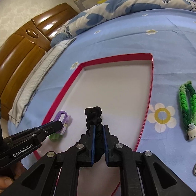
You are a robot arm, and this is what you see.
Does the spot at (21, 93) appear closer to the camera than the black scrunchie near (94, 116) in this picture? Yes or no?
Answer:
no
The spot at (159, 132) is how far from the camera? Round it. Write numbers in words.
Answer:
ten centimetres
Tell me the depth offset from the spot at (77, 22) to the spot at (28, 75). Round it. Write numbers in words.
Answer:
twelve centimetres
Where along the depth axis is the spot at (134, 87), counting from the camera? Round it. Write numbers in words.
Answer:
seventeen centimetres
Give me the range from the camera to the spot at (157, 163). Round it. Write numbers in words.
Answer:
five centimetres
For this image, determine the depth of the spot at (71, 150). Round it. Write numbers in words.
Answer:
seven centimetres
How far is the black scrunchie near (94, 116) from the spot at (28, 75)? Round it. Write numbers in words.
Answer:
ninety-four centimetres
